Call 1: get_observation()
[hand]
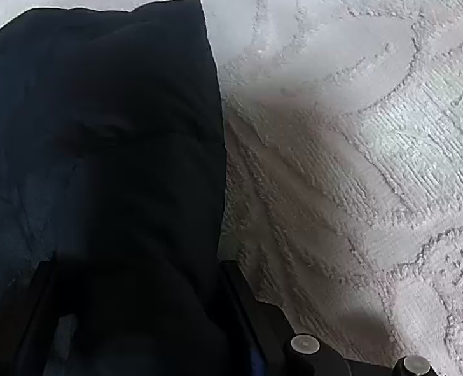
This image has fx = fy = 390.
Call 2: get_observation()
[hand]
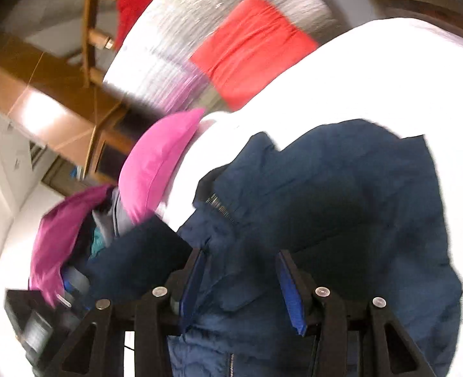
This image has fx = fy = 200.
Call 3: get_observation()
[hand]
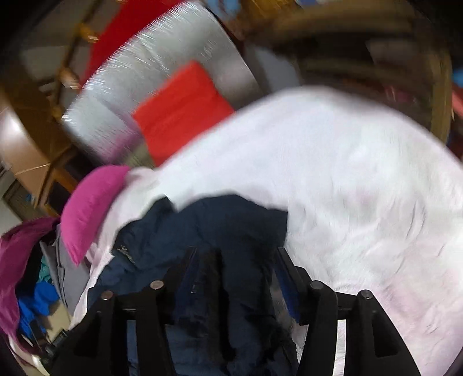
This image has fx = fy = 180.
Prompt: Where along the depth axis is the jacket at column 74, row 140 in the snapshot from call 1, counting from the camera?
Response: 10.8 cm

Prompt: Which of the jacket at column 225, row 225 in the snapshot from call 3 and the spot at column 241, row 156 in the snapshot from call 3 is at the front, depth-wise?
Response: The jacket at column 225, row 225 in the snapshot from call 3

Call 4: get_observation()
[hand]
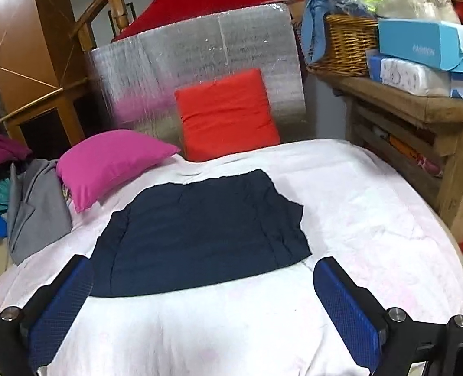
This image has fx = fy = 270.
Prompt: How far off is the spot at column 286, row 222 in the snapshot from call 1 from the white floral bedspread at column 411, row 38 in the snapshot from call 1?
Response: 7.1 cm

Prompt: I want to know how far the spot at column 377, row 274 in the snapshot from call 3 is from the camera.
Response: 11.4 cm

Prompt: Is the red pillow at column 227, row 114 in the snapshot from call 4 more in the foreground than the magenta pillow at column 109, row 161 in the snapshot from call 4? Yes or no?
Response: No

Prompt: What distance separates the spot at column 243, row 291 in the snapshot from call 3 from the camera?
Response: 13.2 cm

